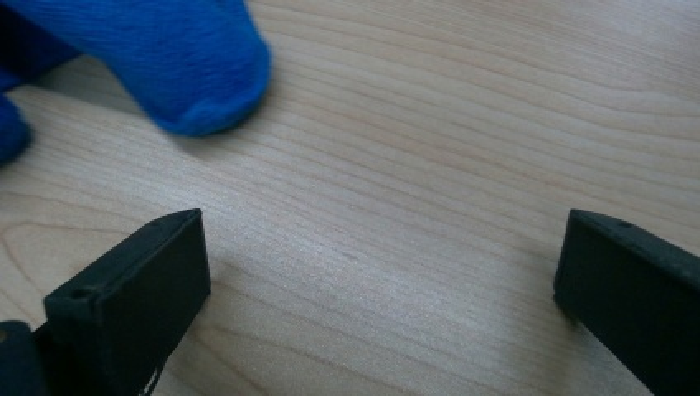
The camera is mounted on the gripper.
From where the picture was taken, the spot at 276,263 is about 9.9 centimeters away.
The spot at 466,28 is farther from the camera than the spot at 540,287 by 4.6 centimeters.
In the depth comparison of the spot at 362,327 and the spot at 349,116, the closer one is the spot at 362,327.
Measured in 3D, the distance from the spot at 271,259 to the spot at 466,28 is 11.6 centimeters.
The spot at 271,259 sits 10.0 centimeters from the camera.
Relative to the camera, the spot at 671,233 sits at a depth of 10.2 centimeters.
